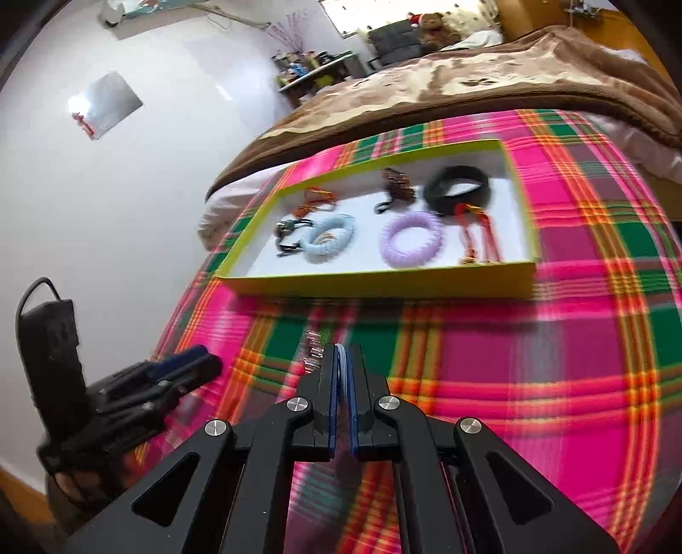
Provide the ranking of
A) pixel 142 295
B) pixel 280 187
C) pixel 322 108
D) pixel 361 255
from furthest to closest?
pixel 142 295 > pixel 322 108 > pixel 280 187 > pixel 361 255

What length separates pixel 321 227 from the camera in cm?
25.9

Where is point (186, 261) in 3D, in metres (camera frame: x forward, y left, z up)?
(1.327, 0.883, 0.145)

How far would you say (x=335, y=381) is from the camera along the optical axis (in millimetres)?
93

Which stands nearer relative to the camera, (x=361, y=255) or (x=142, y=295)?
(x=361, y=255)

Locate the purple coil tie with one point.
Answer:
[411,239]

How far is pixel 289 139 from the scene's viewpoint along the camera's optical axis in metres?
0.75

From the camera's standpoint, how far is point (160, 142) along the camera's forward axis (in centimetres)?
111.1

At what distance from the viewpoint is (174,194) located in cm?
124.4

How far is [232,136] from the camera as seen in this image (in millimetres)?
1569

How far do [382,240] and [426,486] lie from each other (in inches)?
7.10

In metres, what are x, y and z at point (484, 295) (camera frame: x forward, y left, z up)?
(0.138, -0.085, -0.006)

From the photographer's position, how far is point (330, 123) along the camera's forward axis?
2.363 feet

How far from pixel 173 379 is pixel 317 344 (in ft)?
0.35

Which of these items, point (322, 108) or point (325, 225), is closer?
point (325, 225)

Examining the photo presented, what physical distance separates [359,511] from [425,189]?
232 mm

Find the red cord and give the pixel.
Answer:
(490, 240)

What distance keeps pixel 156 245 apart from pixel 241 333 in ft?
4.33

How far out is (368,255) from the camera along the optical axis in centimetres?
21.1
